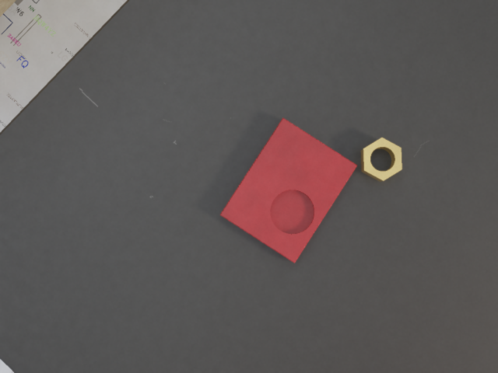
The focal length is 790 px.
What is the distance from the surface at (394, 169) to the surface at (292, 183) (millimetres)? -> Approximately 69 mm
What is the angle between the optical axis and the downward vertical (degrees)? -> Approximately 3 deg
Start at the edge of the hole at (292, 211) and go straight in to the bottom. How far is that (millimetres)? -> Approximately 4 mm
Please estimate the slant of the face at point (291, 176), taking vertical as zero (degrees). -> Approximately 90 deg
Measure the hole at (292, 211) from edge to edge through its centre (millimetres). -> Approximately 30 mm
